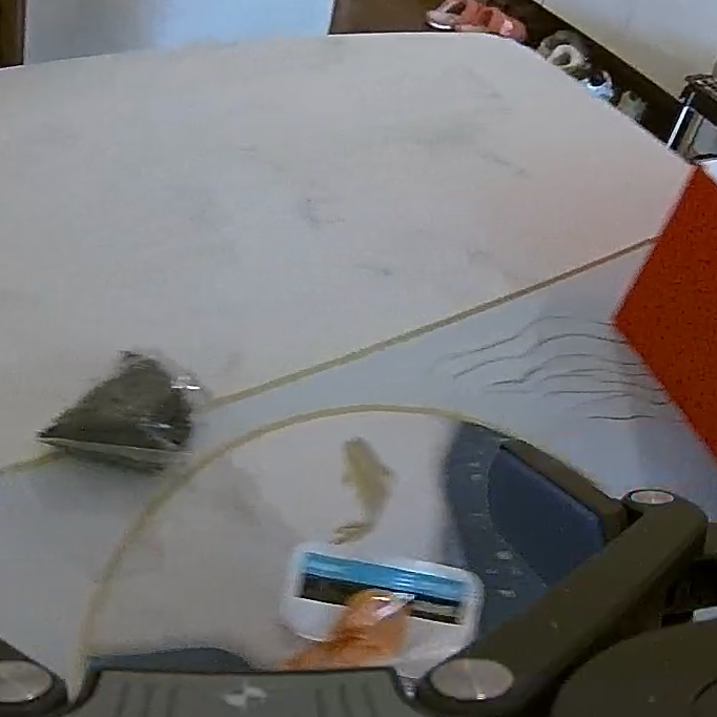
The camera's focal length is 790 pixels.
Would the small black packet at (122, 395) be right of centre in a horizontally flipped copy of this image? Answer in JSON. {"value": "yes"}
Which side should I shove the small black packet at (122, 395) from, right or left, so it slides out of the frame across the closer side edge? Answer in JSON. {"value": "right"}
